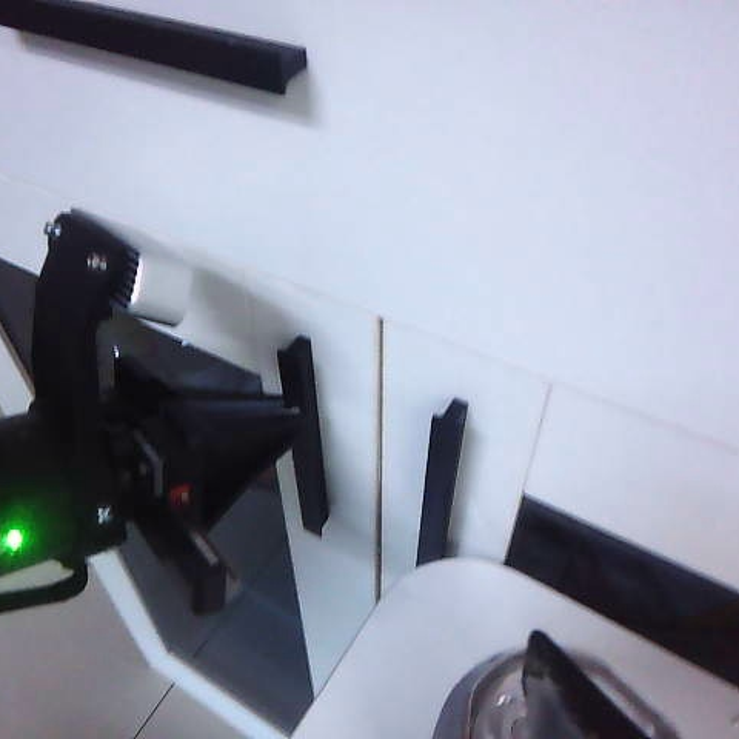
* **the black drawer handle at (137, 46) distance from fingertips:** 8in
